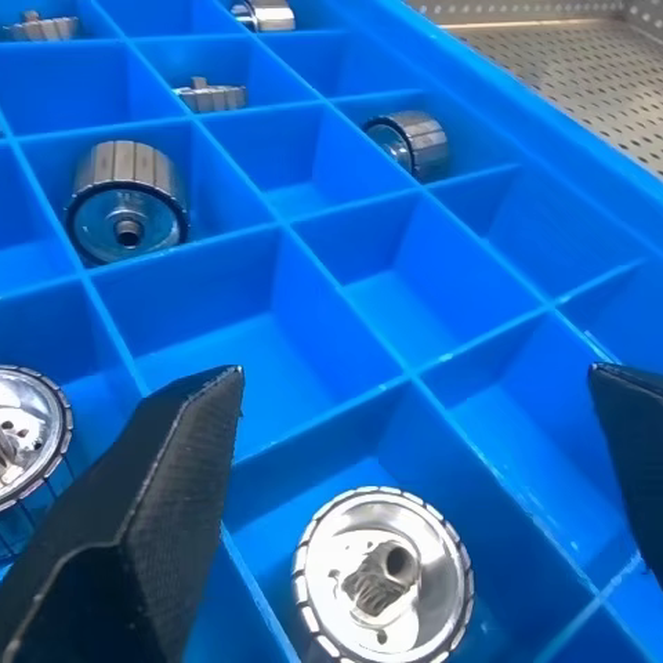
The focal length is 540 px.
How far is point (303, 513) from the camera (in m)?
0.133
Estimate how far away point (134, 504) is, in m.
0.061
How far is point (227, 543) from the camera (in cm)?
9.1
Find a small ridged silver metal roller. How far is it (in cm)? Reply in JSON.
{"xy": [127, 210], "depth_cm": 15.2}
